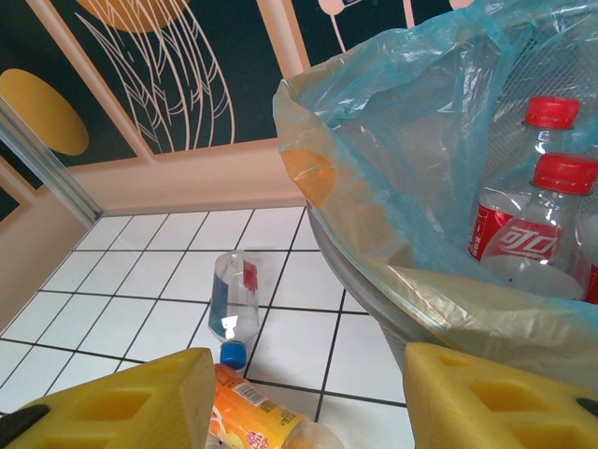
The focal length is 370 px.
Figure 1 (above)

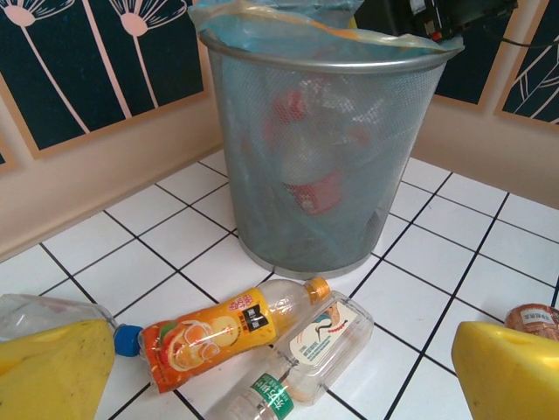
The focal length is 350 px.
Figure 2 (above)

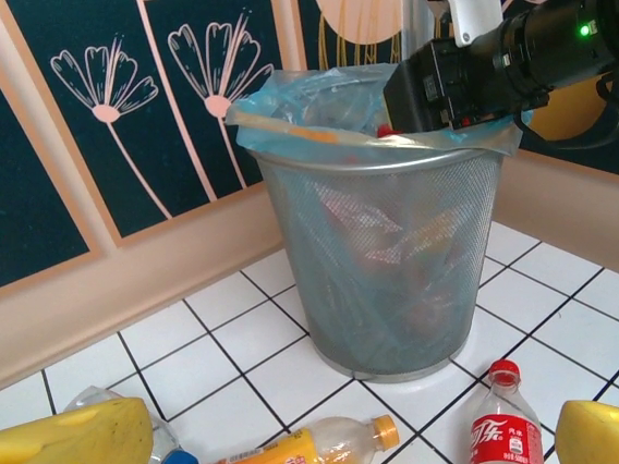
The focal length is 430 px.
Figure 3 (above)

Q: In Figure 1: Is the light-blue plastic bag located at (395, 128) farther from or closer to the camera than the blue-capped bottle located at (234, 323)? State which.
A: Closer.
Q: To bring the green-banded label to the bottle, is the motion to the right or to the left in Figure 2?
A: Left.
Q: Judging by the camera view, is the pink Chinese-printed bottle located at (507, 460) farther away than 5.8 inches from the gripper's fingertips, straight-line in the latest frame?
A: Yes.
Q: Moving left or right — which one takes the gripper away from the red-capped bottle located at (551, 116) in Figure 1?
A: Left.
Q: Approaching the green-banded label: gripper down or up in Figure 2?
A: Down.
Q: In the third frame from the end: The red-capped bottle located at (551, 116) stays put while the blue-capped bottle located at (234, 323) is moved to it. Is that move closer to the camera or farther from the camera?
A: Closer.
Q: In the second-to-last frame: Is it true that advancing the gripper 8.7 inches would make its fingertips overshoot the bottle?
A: Yes.
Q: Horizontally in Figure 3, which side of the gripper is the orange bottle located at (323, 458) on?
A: Left.
